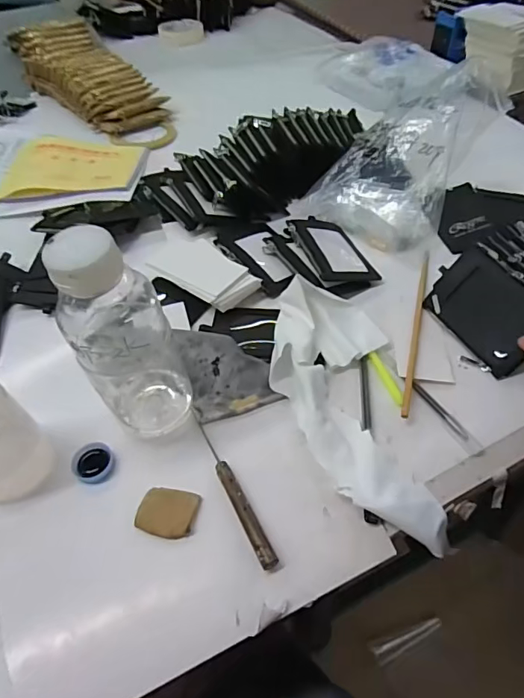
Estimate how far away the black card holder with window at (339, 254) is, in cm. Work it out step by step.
Edges: (287, 222), (381, 280)
Physical size ≈ 12.3 cm
Size in pixels = sqrt((381 - 287)^2 + (280 - 222)^2) = 110 px
Focal length ≈ 480 px
Distance from the camera = focal length * physical size / size in pixels = 480 * 12.3 / 110 = 53.7 cm
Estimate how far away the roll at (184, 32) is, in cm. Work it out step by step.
Edges: (159, 36), (204, 29)
Physical size ≈ 10.3 cm
Size in pixels = sqrt((204 - 159)^2 + (36 - 29)^2) = 46 px
Distance from the camera = focal length * physical size / size in pixels = 480 * 10.3 / 46 = 107.5 cm
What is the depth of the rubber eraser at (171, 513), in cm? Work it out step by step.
Edges: (139, 504), (195, 521)
Physical size ≈ 4.3 cm
Size in pixels = sqrt((195 - 139)^2 + (521 - 504)^2) = 59 px
Distance from the camera = focal length * physical size / size in pixels = 480 * 4.3 / 59 = 35.0 cm
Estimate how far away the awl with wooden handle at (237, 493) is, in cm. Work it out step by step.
Edges: (195, 414), (274, 570)
Physical size ≈ 13.2 cm
Size in pixels = sqrt((274 - 195)^2 + (570 - 414)^2) = 175 px
Distance from the camera = focal length * physical size / size in pixels = 480 * 13.2 / 175 = 36.2 cm
